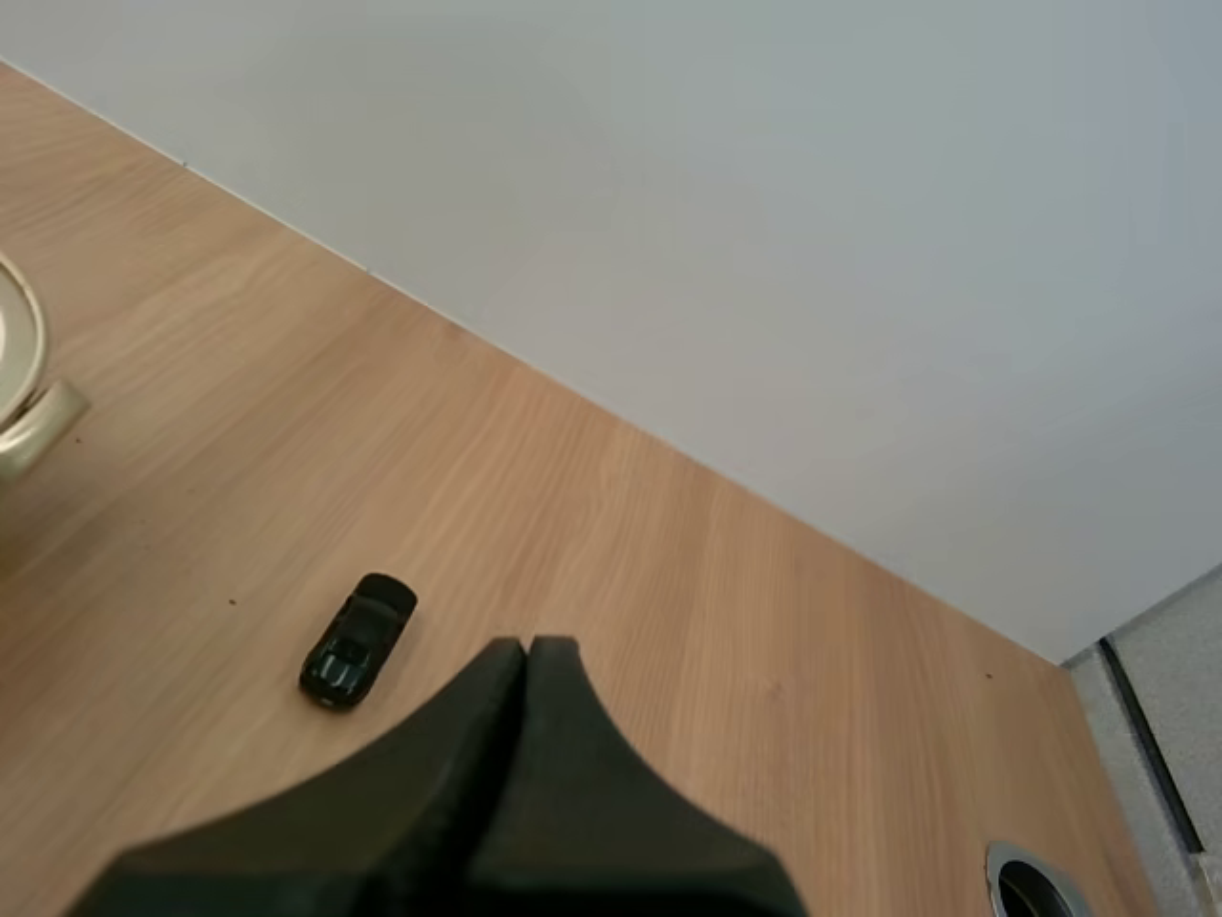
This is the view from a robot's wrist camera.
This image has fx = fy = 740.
> 0.55 in: is the black car wider than that?
[A] Yes
[B] No
[A] Yes
> Tell me how far it is between the black car near x=346, y=660 and the lid near x=23, y=329.
[A] 14.0 in
[B] 6.5 in
[C] 29.9 in
[B] 6.5 in
